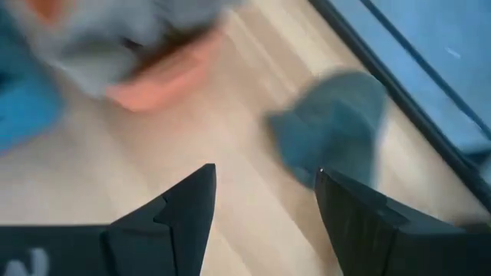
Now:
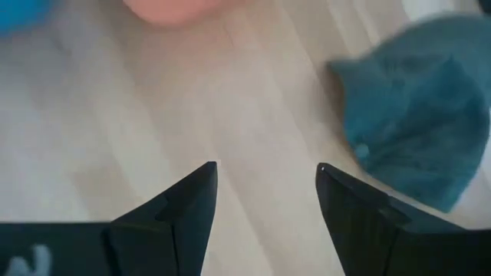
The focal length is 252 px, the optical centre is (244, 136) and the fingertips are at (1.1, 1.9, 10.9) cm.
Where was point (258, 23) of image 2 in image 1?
[212, 99]
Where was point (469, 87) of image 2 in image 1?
[358, 118]
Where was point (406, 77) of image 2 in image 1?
[315, 120]
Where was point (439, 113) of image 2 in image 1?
[345, 138]
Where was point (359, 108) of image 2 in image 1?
[288, 144]
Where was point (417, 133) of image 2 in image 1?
[334, 155]
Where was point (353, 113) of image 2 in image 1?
[285, 147]
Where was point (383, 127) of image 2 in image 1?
[309, 154]
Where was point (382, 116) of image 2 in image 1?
[306, 146]
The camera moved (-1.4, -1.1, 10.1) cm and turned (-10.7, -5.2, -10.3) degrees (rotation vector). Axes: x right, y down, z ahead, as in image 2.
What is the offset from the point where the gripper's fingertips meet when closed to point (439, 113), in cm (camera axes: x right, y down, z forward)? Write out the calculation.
Match in image 1: (345, 138)
Lens distortion: small
Corrected for the turn = (345, 138) rotated by (10.7, 5.2, 10.3) degrees = (376, 111)
Parallax in x = 376 - 439 = -63 px
Pixels from centre = 376 - 244 = 132 px
Depth = (focal length * move right - pixels from centre * move ahead) / parallax = (252 * (-1.4) - 132 * 10.1) / (-63) = (-352.8 - 1333.2) / (-63) = -1686 / (-63) = 26.8 cm
Right of the camera ~ 21.1 cm
Down from the camera ~ -2.6 cm
From the fingertips = (right, down, depth) - fingertips = (21.1, -2.6, 26.8) - (1.1, 1.9, 10.9) = (20.0, -4.5, 15.9) cm
Would the fingertips close on that exact spot? no
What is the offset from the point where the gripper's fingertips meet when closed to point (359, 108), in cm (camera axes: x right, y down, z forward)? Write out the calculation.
Match in image 1: (288, 144)
Lens distortion: small
Corrected for the turn = (288, 144) rotated by (10.7, 5.2, 10.3) degrees = (315, 107)
Parallax in x = 315 - 359 = -44 px
Pixels from centre = 315 - 244 = 71 px
Depth = (focal length * move right - pixels from centre * move ahead) / parallax = (252 * (-1.4) - 71 * 10.1) / (-44) = (-352.8 - 717.1) / (-44) = -1069.9 / (-44) = 24.3 cm
Right of the camera = (x - centre x) * depth / focal length = (359 - 244) * 24.3 / 252 = 11.1 cm
Down from the camera = (y - centre y) * depth / focal length = (108 - 136) * 24.3 / 252 = -2.7 cm
From the fingertips = (right, down, depth) - fingertips = (11.1, -2.7, 24.3) - (1.1, 1.9, 10.9) = (10.0, -4.6, 13.4) cm
Would the fingertips close on that exact spot? no
